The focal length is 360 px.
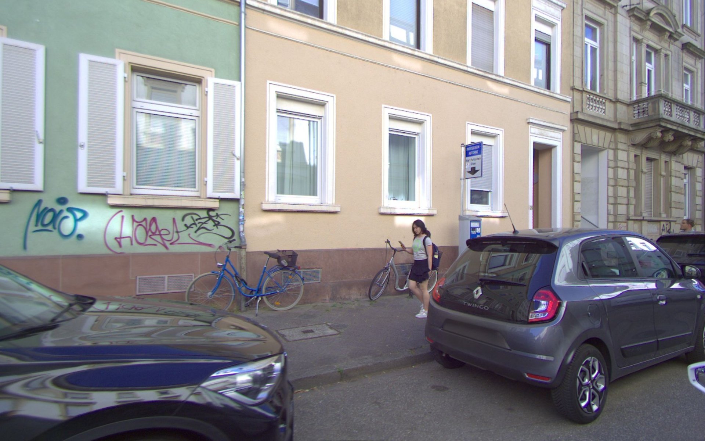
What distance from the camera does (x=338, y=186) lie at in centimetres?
705

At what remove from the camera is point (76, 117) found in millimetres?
5007

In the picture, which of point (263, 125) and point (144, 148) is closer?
point (144, 148)

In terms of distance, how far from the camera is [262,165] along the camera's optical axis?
20.6 feet

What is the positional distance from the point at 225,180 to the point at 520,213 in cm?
766

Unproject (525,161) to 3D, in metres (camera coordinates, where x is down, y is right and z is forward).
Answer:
(-1.63, 4.65, 9.88)

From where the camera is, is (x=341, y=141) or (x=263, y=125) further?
(x=341, y=141)

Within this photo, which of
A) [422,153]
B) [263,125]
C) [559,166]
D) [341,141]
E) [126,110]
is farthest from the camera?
[559,166]

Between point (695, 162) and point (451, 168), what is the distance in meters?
14.0

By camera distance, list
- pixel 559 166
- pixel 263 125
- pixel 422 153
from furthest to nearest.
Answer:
pixel 559 166 > pixel 422 153 > pixel 263 125

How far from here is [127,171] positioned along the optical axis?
215 inches

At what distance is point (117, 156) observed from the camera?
17.2ft

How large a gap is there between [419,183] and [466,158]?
1153mm

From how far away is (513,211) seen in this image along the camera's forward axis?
961cm

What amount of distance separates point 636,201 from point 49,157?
15995 mm

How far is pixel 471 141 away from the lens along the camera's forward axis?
7944 mm

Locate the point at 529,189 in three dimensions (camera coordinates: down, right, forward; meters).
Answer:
(-0.90, 4.80, 9.96)

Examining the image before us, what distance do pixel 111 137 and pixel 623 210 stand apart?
1441 cm

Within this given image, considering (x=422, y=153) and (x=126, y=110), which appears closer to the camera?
(x=126, y=110)

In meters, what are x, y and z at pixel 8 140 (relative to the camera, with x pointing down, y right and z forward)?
(-1.02, -4.47, 4.66)

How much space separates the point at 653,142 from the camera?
13267mm

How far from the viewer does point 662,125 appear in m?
11.9

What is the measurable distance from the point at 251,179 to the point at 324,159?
1475 mm
